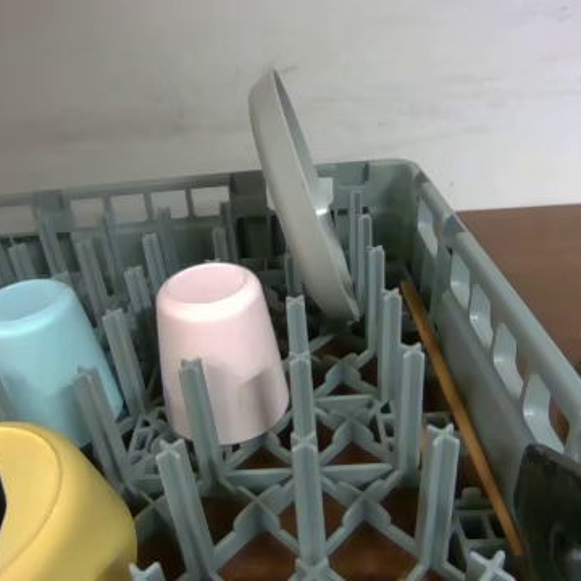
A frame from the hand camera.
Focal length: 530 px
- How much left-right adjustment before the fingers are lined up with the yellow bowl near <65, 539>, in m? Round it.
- 0.07m to the left
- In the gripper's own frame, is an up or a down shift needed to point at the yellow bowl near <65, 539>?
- down
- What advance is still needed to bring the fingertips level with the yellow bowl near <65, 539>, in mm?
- 57mm
